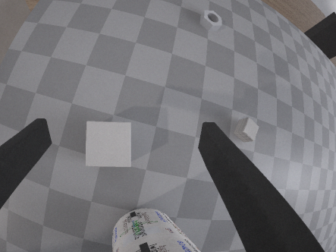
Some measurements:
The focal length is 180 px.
the camera and the nut at (209, 23) less than 500mm apart? True or false?
=> True.
Please verify whether the lens is less than 200mm from point (223, 27). True or false?
=> False.
camera to point (165, 233) distance pls
Report lengths in mm.
=> 124mm.
What distance is the cube at (107, 143) from the camera at? Report lengths in mm.
=> 152mm.
Please tell me the depth of the block at (245, 130) as seen from the camera. Report lengths in mm.
=> 220mm.
